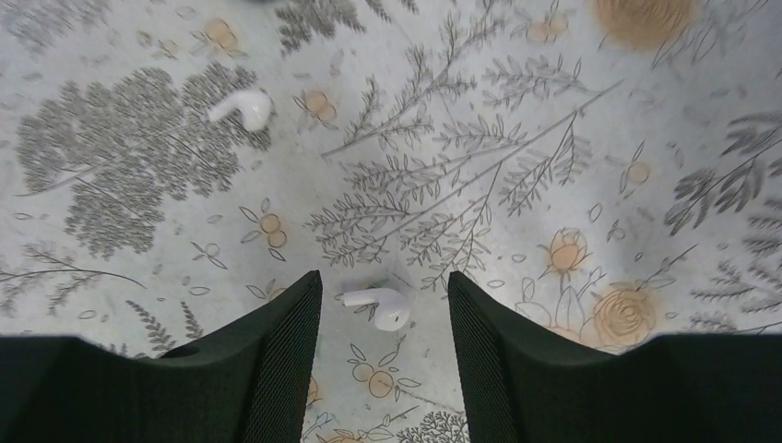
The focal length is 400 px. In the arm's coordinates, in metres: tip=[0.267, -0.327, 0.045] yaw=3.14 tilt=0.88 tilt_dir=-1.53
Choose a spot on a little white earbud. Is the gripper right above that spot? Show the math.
Little white earbud: pixel (392, 313)
Going straight down, the gripper lands at: (391, 266)
Offset right in the picture: about 0.001 m
Offset up in the picture: about -0.022 m
Picture right, in the arm's axes = (cos(yaw), sin(yaw)) = (cos(3.14), sin(3.14)) = (-1.000, 0.002)
Picture up, in the arm's axes = (-sin(yaw), cos(yaw)) = (-0.002, -1.000)
Move = offset right * picture right + offset up * picture up = 0.001 * (-1.000, 0.002) + (-0.022) * (-0.002, -1.000) = (-0.001, 0.022) m
Target = tip + move = (0.267, -0.327) + (-0.001, 0.022) = (0.266, -0.305) m
Length of the move = sqrt((-0.001)^2 + 0.022^2) = 0.022 m
Lined up (within 0.02 m)? 0.022 >= 0.02, so no
